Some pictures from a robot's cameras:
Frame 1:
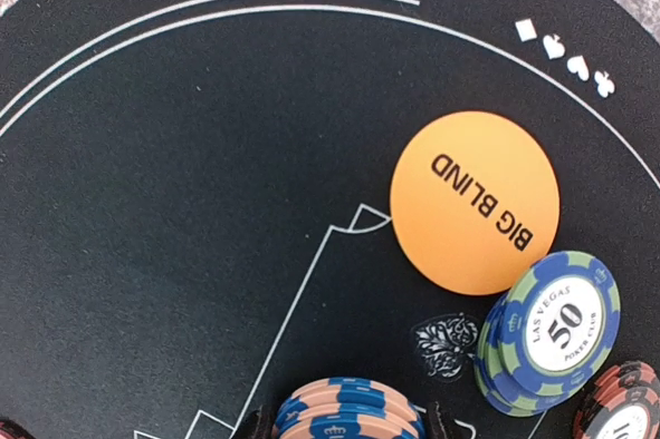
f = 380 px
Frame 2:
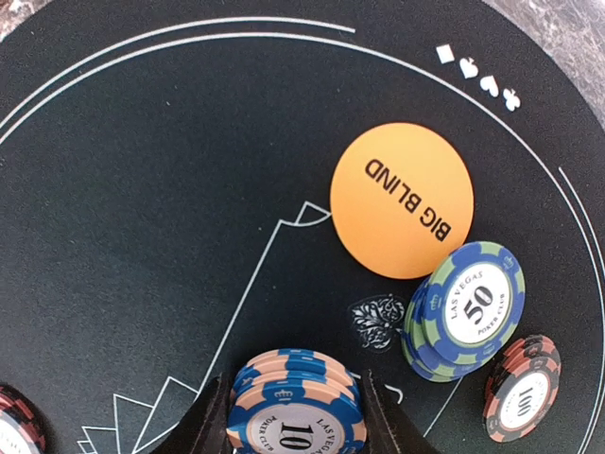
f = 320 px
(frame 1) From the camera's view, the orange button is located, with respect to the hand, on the right.
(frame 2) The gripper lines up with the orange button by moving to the right.
